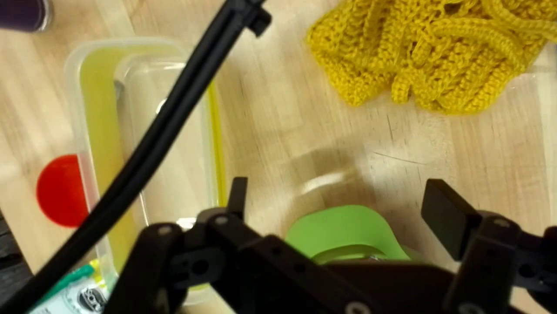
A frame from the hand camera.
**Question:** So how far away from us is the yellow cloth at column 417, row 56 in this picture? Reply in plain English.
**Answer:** It's 9.9 in away.

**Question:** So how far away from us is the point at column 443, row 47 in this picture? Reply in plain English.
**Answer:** It's 9.7 in away.

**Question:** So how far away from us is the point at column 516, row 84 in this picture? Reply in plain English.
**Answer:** It's 11.4 in away.

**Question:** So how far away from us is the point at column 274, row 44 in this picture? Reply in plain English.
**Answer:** It's 11.8 in away.

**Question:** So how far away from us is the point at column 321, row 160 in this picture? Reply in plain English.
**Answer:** It's 12.6 in away.

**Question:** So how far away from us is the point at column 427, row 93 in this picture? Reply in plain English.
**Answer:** It's 10.4 in away.

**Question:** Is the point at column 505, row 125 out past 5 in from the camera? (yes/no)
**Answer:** Yes

